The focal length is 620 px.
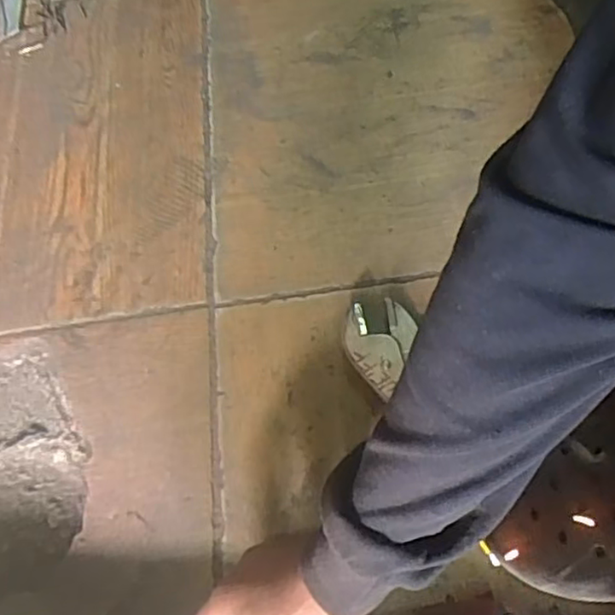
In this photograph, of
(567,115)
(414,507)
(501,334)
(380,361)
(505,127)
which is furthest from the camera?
(505,127)

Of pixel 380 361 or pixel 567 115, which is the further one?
pixel 380 361

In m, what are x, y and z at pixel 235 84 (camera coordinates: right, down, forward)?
(-0.073, -0.240, 0.661)

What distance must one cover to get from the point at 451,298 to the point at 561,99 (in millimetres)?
91

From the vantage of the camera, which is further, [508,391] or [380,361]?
[380,361]

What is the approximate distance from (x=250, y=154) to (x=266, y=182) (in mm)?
39

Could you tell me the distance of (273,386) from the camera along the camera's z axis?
53.7 centimetres

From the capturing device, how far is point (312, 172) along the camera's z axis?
1.987 ft

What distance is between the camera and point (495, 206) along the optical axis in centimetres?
23.6

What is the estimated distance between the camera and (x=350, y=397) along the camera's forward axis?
1.717ft

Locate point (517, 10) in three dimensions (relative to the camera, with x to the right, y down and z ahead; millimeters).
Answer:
(233, -329, 635)

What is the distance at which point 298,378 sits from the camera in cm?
53.5

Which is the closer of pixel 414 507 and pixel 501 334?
pixel 501 334

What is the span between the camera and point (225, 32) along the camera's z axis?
69.3 cm

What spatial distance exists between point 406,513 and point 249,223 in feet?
1.172

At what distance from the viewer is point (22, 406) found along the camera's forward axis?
1.938 feet

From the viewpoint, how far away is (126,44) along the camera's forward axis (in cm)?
70.2

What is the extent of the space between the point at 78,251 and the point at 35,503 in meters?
0.222

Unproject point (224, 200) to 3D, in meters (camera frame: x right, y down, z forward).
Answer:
(-0.076, -0.106, 0.610)

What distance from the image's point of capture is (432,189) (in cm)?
57.6

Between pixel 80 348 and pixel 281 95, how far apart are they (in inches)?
12.48

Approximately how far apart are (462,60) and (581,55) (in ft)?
1.463

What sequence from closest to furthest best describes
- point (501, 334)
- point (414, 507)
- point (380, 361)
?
point (501, 334) < point (414, 507) < point (380, 361)
